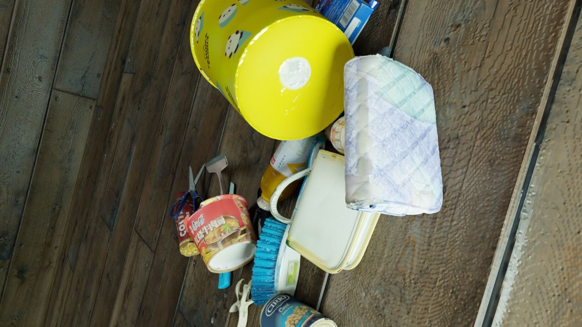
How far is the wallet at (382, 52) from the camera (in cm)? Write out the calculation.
Edge pixels: (391, 50), (339, 116)
Real span ~ 13.4 cm
Span in the image = sqrt((391 - 339)**2 + (116 - 50)**2) = 84 px
Focal length ~ 420 px
Distance from the camera = focal length * real span / span in the image = 420 * 13.4 / 84 = 67.0 cm
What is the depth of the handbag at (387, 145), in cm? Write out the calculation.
Edge pixels: (391, 58), (394, 215)
Real span ~ 20.1 cm
Span in the image = sqrt((394 - 391)**2 + (215 - 58)**2) = 157 px
Distance from the camera = focal length * real span / span in the image = 420 * 20.1 / 157 = 53.8 cm
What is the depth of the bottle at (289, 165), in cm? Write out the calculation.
Edge pixels: (311, 135), (268, 211)
Real span ~ 15.6 cm
Span in the image = sqrt((311 - 268)**2 + (211 - 135)**2) = 87 px
Distance from the camera = focal length * real span / span in the image = 420 * 15.6 / 87 = 75.3 cm
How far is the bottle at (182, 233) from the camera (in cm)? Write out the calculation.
Edge pixels: (180, 191), (189, 256)
Real span ~ 16.8 cm
Span in the image = sqrt((189 - 180)**2 + (256 - 191)**2) = 66 px
Distance from the camera = focal length * real span / span in the image = 420 * 16.8 / 66 = 106.9 cm
